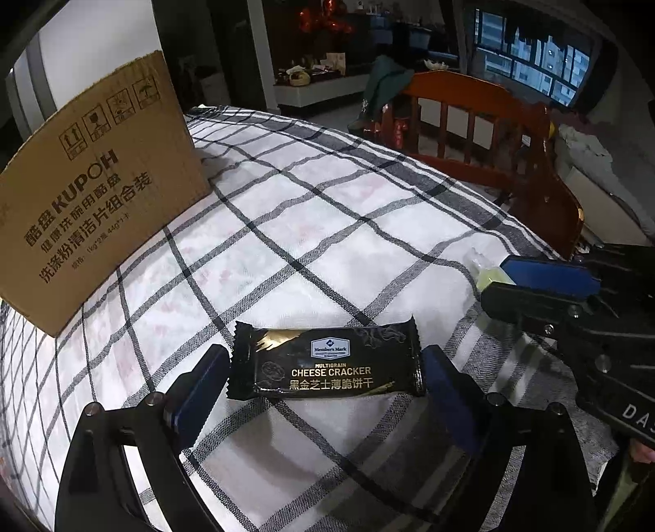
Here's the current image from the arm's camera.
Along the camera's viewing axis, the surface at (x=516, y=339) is 4.2in out.
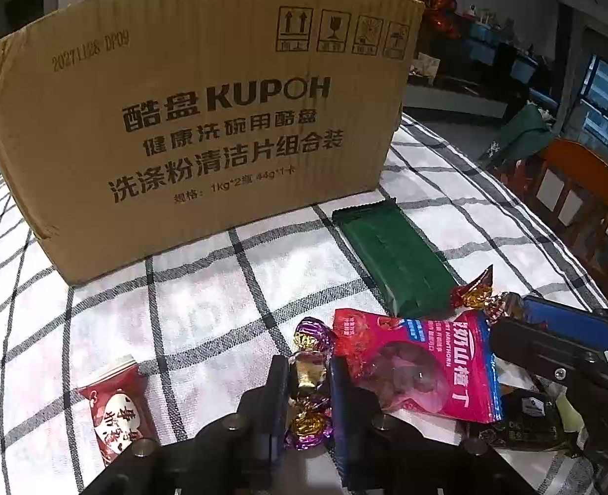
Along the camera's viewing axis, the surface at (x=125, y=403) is 3.4in out.
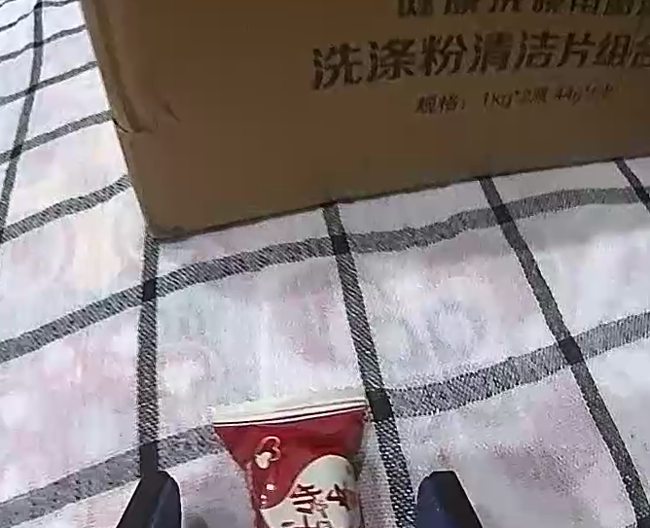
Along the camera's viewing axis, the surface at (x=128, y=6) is 4.4in out.
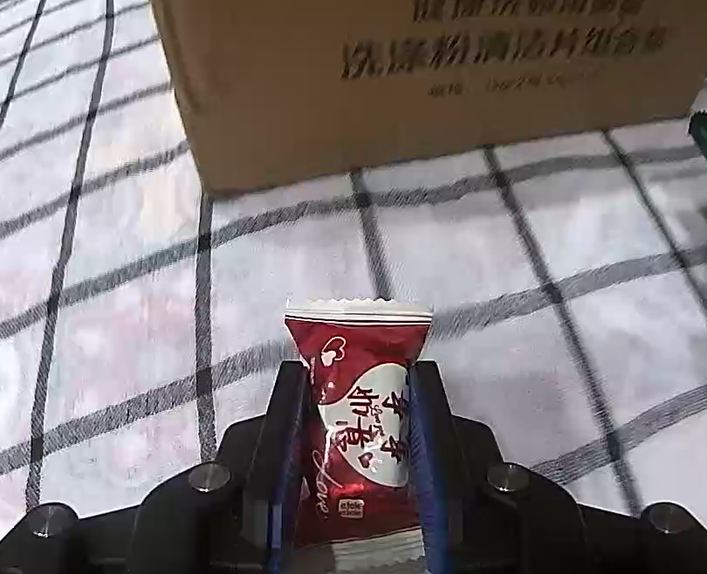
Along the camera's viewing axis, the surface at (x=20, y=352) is 5.9in out.
